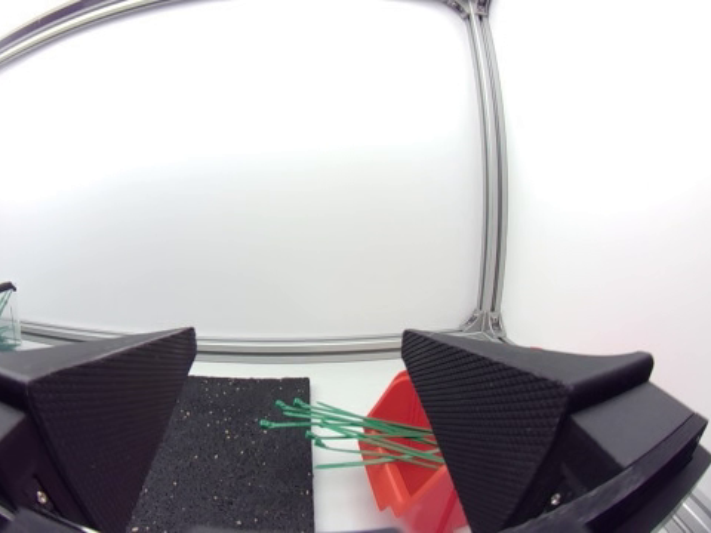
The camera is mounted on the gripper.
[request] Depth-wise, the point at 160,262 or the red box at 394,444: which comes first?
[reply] red box at 394,444
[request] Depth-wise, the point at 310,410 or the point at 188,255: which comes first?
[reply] point at 310,410
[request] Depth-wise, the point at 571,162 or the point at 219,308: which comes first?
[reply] point at 571,162
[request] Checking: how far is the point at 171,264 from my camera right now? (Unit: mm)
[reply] 590
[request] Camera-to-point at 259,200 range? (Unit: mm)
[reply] 596
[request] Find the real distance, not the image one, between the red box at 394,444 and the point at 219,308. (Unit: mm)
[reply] 452
